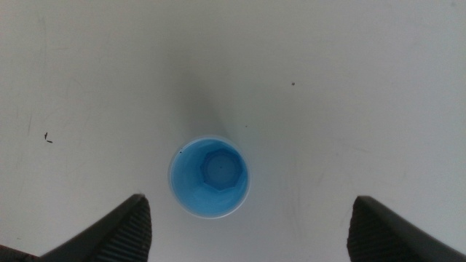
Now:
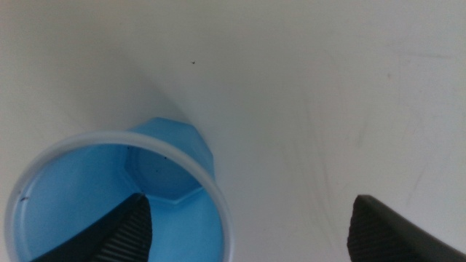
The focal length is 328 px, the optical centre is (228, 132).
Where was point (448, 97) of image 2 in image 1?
[365, 176]
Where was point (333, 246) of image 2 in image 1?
[296, 241]
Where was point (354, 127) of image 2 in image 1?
[317, 179]
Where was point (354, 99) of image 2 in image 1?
[319, 165]
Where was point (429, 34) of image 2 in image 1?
[359, 144]
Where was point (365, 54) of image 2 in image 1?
[327, 146]
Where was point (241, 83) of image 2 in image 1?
[267, 144]
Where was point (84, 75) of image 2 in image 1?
[199, 124]
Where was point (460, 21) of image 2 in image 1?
[374, 141]
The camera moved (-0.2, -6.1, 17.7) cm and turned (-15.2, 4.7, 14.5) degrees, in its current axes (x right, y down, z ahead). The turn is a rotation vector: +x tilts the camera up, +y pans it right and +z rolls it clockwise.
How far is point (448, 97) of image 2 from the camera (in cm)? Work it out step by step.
In image 1: (365, 176)
Lens distortion: small
Corrected for the turn = (365, 176) rotated by (15.2, -4.7, -14.5) degrees = (332, 57)
Disparity in x = 332 - 448 = -116 px
Pixels from centre = 332 - 228 = 104 px
Depth = (focal length * move right - pixels from centre * move ahead) / disparity = (328 * (-0.2) - 104 * 17.7) / (-116) = (-65.6 - 1840.8) / (-116) = -1906.4 / (-116) = 16.4 cm
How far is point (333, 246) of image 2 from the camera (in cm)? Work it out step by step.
In image 1: (296, 241)
Lens distortion: small
Corrected for the turn = (296, 241) rotated by (15.2, -4.7, -14.5) degrees = (279, 134)
Disparity in y = 134 - 246 = -112 px
Pixels from centre = 134 - 132 = 2 px
Depth = (focal length * move down - pixels from centre * move ahead) / disparity = (328 * (-6.1) - 2 * 17.7) / (-112) = (-2000.8 - 35.4) / (-112) = -2036.2 / (-112) = 18.2 cm
